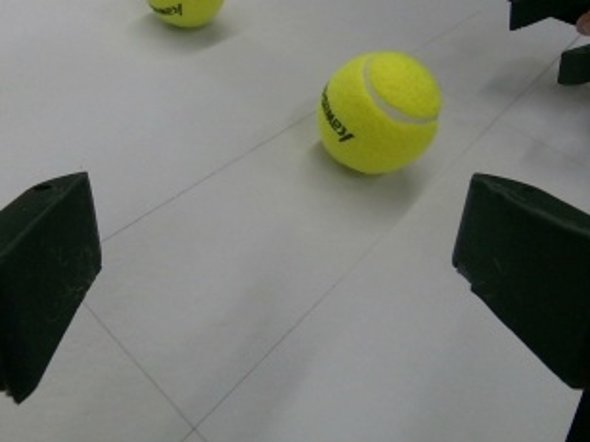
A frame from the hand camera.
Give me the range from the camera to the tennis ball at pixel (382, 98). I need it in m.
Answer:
0.206 meters.
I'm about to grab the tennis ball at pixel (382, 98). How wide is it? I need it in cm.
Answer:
6.1 centimeters.
